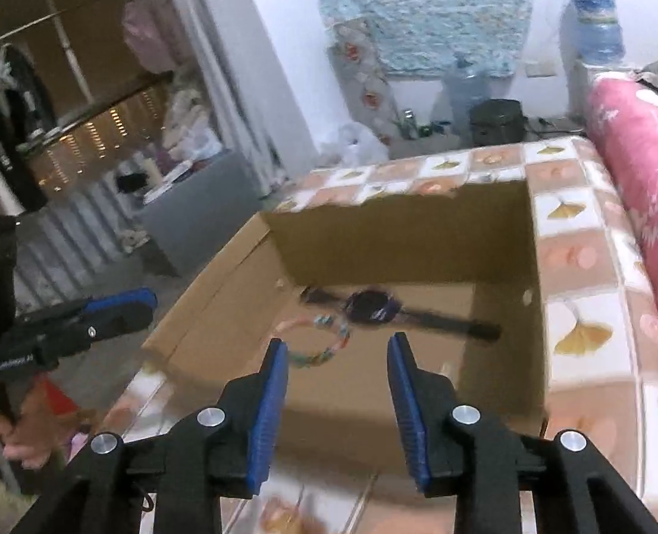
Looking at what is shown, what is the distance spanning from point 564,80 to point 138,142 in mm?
2857

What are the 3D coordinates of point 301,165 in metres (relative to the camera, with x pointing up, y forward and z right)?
(0.569, 2.002, -0.153)

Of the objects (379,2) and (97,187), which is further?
(97,187)

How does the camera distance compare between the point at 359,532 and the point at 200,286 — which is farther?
the point at 200,286

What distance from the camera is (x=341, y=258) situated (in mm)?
408

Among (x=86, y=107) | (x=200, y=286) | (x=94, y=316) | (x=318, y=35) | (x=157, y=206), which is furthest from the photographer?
(x=86, y=107)

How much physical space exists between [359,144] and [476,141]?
2.030 ft

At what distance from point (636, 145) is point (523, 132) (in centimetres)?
136.9

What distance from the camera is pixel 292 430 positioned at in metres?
0.234

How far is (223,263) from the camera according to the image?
1.205ft

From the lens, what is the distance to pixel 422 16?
1.620 metres

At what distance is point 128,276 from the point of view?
77.75 inches

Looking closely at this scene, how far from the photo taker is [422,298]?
0.368 m

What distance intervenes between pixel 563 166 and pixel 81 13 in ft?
10.278

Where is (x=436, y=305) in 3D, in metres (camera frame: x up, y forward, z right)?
(-0.038, 0.352, 0.107)

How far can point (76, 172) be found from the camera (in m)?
2.054

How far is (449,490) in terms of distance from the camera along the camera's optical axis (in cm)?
6.5

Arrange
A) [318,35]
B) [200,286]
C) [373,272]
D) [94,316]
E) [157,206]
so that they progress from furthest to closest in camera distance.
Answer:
[318,35] → [157,206] → [373,272] → [200,286] → [94,316]

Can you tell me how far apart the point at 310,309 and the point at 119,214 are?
8.161ft

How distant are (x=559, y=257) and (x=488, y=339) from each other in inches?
5.02

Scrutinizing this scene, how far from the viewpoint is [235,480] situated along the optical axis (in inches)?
2.57

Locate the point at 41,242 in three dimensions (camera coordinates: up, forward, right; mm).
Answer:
(154, 1905, -1933)

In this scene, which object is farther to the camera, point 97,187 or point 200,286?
point 97,187
